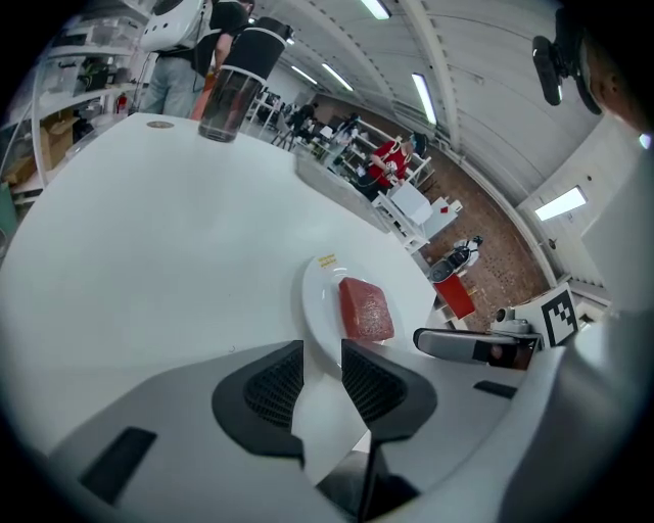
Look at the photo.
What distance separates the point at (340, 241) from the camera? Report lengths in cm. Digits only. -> 25.5
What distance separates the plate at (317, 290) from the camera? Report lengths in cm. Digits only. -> 14.2
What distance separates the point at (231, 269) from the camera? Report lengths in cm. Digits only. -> 11.3
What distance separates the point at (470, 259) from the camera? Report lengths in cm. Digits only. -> 249.4
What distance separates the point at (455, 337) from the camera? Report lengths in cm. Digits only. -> 11.5
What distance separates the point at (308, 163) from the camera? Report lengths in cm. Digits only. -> 43.3
